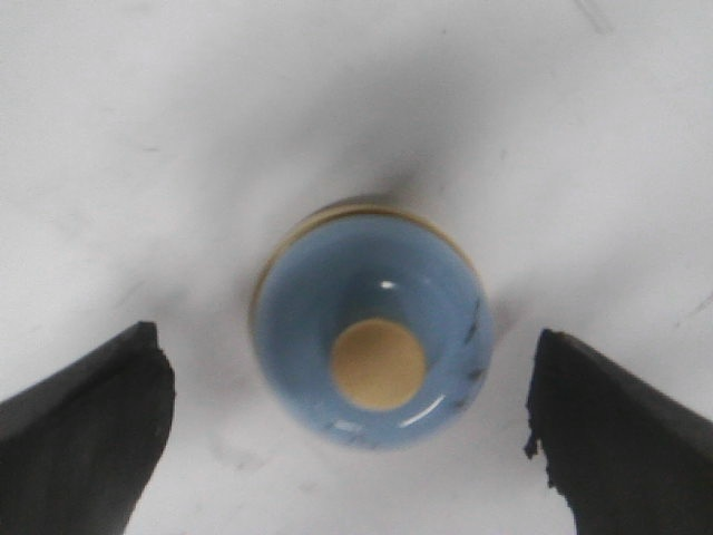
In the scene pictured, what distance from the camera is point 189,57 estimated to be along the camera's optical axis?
145 millimetres

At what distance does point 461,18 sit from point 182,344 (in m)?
0.117

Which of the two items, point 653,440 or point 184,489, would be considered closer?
point 653,440

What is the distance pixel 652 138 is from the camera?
0.151 metres

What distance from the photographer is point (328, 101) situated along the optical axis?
147mm

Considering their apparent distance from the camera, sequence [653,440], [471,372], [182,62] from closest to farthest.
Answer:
[653,440], [471,372], [182,62]

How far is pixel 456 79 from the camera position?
5.80 inches

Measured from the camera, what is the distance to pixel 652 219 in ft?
0.502

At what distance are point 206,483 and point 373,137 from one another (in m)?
0.108

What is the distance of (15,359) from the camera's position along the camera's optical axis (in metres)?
0.152

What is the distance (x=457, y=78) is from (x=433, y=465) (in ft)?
0.357

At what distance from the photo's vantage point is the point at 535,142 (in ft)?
0.492

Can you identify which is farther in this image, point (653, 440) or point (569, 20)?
point (569, 20)

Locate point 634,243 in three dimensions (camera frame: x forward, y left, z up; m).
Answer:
(0.154, -0.077, 0.000)

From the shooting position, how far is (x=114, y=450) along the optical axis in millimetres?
88

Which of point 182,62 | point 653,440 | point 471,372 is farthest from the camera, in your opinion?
point 182,62

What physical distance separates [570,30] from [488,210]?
0.170 ft

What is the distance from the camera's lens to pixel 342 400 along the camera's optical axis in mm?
121

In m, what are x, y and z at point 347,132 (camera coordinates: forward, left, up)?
(0.148, 0.003, 0.030)

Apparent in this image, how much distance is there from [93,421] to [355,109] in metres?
0.099

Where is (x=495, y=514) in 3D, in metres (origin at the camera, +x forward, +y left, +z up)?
(0.160, -0.040, -0.079)

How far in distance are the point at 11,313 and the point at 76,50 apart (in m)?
0.073
